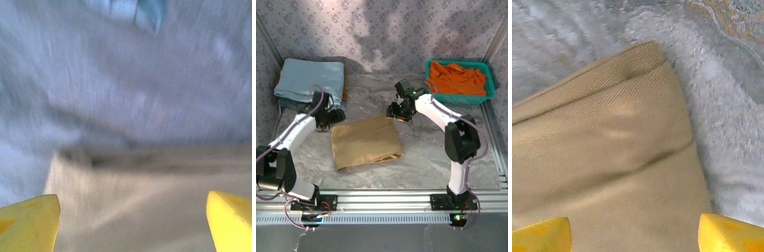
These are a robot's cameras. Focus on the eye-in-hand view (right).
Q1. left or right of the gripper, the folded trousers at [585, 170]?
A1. Hmm, left.

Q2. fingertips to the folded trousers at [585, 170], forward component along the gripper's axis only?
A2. 8.0 cm more.

